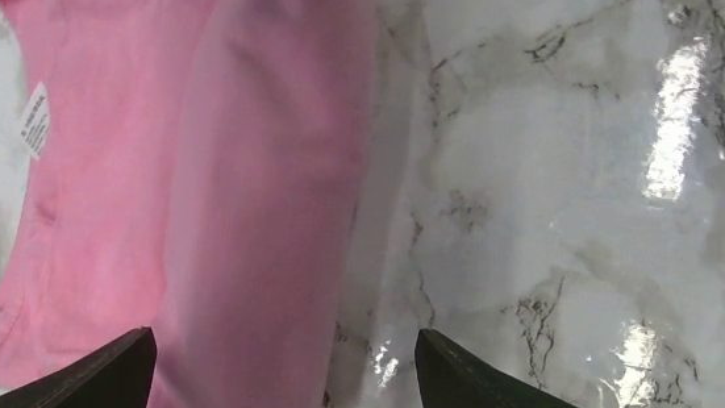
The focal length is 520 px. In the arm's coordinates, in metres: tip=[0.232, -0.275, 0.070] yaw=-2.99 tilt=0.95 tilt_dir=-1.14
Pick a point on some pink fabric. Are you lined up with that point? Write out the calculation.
Pink fabric: pixel (196, 175)
Spot straight below the gripper: (299, 338)
Gap right in the image ≈ -0.023 m
Gap up in the image ≈ 0.048 m
Image right, in the arm's axes = (cos(yaw), sin(yaw)) = (cos(-2.99), sin(-2.99)) = (-0.989, -0.151)
Image up, in the arm's axes = (-sin(yaw), cos(yaw)) = (0.151, -0.989)
Move = gap right × image right + gap up × image up = -0.023 × (-0.989, -0.151) + 0.048 × (0.151, -0.989) = (0.030, -0.044) m
Target = tip + move = (0.232, -0.275) + (0.030, -0.044) = (0.262, -0.319) m
Distance to move = √(0.030² + (-0.044)²) = 0.053 m
Lined up (within 0.02 m)? 0.053 ≥ 0.02, so no
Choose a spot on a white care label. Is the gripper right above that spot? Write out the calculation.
White care label: pixel (33, 127)
Spot straight below the gripper: (299, 338)
Gap right in the image ≈ -0.155 m
Gap up in the image ≈ 0.096 m
Image right, in the arm's axes = (cos(yaw), sin(yaw)) = (cos(-2.99), sin(-2.99)) = (-0.989, -0.151)
Image up, in the arm's axes = (-sin(yaw), cos(yaw)) = (0.151, -0.989)
Move = gap right × image right + gap up × image up = -0.155 × (-0.989, -0.151) + 0.096 × (0.151, -0.989) = (0.168, -0.072) m
Target = tip + move = (0.232, -0.275) + (0.168, -0.072) = (0.400, -0.347) m
Distance to move = √(0.168² + (-0.072)²) = 0.183 m
Lined up (within 0.02 m)? 0.183 ≥ 0.02, so no
